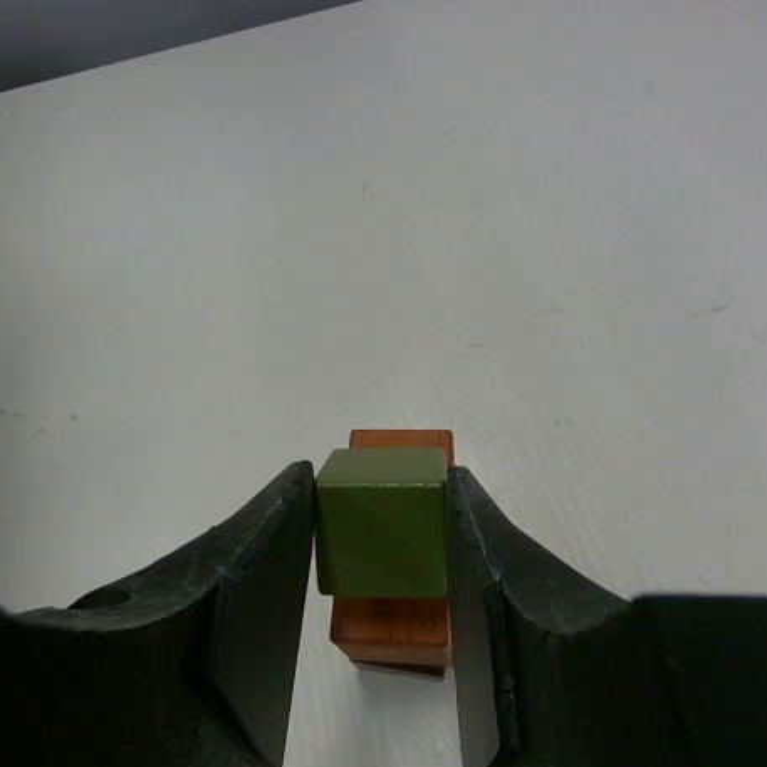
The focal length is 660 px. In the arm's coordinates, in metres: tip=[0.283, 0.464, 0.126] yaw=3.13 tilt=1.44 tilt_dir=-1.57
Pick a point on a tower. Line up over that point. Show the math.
Tower: pixel (393, 628)
Going straight down, the gripper lands at: (378, 482)
Offset right in the image ~ -0.001 m
Offset up in the image ~ -0.023 m
Image right, in the arm's axes = (cos(yaw), sin(yaw)) = (cos(3.13), sin(3.13)) = (-1.000, 0.012)
Image up, in the arm's axes = (-sin(yaw), cos(yaw)) = (-0.012, -1.000)
Move = offset right * image right + offset up * image up = -0.001 * (-1.000, 0.012) + (-0.023) * (-0.012, -1.000) = (0.001, 0.023) m
Target = tip + move = (0.283, 0.464) + (0.001, 0.023) = (0.284, 0.487) m
Length of the move = sqrt(0.001**2 + 0.023**2) = 0.023 m
Lined up already (within 0.02 m)? 0.023 >= 0.02, so no
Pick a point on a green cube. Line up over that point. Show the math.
Green cube: pixel (383, 534)
Going straight down, the gripper lands at: (378, 482)
Offset right in the image ~ 0.001 m
Offset up in the image ~ -0.012 m
Image right, in the arm's axes = (cos(yaw), sin(yaw)) = (cos(3.13), sin(3.13)) = (-1.000, 0.012)
Image up, in the arm's axes = (-sin(yaw), cos(yaw)) = (-0.012, -1.000)
Move = offset right * image right + offset up * image up = 0.001 * (-1.000, 0.012) + (-0.012) * (-0.012, -1.000) = (-0.001, 0.012) m
Target = tip + move = (0.283, 0.464) + (-0.001, 0.012) = (0.282, 0.476) m
Length of the move = sqrt((-0.001)**2 + 0.012**2) = 0.012 m
Lined up already (within 0.02 m)? 0.012 < 0.02, so yes
